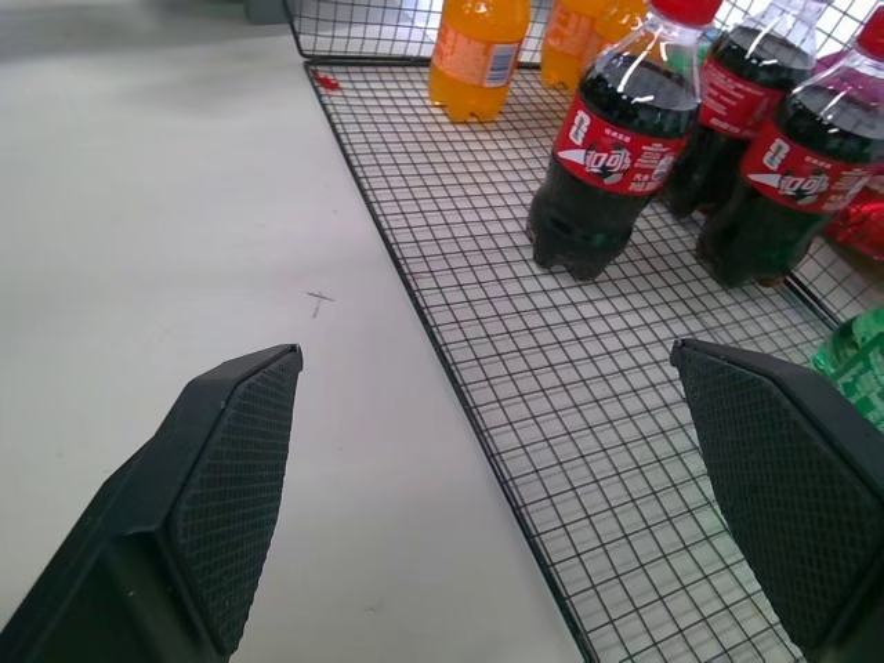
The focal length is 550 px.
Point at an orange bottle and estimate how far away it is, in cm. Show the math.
Location: (479, 31)
Endpoints: (435, 49), (514, 65)
Size in the image = √((514 - 435)² + (65 - 49)²) = 81 px
Real size ≈ 5.7 cm
Depth = focal length × real size / size in the image = 550 × 5.7 / 81 = 38.7 cm
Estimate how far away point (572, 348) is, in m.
0.294
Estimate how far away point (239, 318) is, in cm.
26.1
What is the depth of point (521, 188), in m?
0.385
